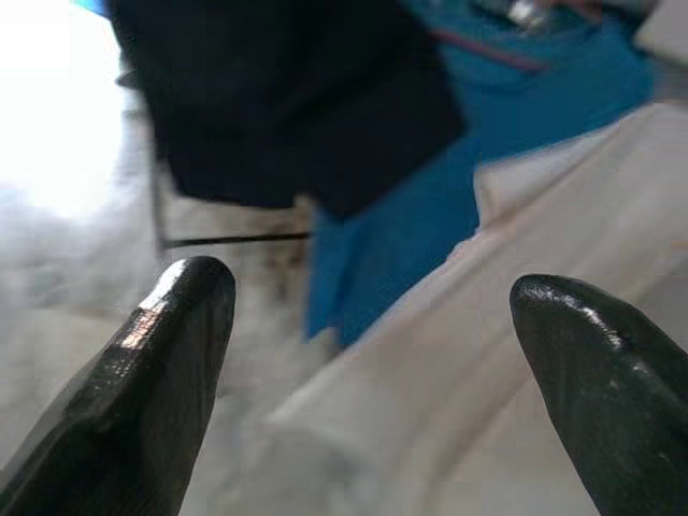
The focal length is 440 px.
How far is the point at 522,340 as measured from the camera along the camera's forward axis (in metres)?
0.10

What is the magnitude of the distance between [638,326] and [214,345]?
7.5cm

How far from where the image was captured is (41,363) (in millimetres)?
801

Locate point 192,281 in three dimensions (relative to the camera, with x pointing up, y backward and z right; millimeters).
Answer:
(-4, -81, -29)

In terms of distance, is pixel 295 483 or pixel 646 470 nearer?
pixel 646 470

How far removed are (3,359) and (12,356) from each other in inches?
0.53

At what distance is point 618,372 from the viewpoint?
65mm

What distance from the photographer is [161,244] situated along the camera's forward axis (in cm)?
97.9

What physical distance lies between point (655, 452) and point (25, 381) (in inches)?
38.34

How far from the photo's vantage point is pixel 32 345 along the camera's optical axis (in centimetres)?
81.5

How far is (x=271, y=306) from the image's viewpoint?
3.192ft

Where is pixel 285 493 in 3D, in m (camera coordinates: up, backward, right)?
(-0.436, -0.804, -0.117)

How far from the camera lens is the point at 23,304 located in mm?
856

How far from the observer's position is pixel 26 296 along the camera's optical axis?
0.87 m

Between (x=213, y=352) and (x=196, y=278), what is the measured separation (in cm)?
1.5

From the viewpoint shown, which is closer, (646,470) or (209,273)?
(646,470)

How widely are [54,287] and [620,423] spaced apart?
105.1 centimetres

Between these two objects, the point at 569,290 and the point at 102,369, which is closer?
the point at 102,369

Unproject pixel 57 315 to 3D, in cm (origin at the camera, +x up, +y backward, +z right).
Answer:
(-11.2, -85.6, -57.5)

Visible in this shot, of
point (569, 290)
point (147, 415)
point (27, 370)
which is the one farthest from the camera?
point (27, 370)

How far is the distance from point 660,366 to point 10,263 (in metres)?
1.13

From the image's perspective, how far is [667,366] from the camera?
61mm

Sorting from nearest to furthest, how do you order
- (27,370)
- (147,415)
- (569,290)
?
(147,415) < (569,290) < (27,370)
